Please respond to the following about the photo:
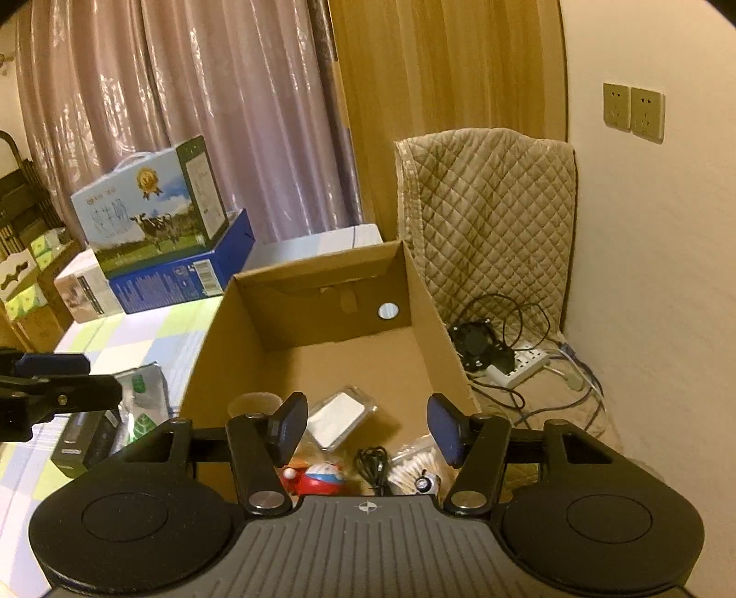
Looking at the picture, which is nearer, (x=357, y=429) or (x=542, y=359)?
(x=357, y=429)

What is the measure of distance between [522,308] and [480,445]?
804 mm

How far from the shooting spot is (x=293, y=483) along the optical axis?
275 mm

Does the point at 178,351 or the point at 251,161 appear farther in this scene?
the point at 251,161

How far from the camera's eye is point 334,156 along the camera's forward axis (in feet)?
4.489

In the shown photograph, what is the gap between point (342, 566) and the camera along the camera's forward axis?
4.2 cm

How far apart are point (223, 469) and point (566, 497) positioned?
0.859ft

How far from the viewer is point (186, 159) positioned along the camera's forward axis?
47.6 cm

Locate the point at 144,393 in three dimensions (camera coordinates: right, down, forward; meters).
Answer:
(-0.300, 0.101, 0.386)

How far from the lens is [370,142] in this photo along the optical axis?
64.0cm

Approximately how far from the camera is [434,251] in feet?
2.336

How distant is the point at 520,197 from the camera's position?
66.1 cm

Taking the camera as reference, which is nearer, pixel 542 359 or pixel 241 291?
pixel 241 291

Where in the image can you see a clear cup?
[253, 405]

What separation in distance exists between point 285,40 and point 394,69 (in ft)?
2.986

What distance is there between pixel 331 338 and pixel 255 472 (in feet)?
1.298

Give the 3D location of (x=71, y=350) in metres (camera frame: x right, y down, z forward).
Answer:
(-0.653, 0.071, 0.550)

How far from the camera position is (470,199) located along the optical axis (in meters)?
0.659
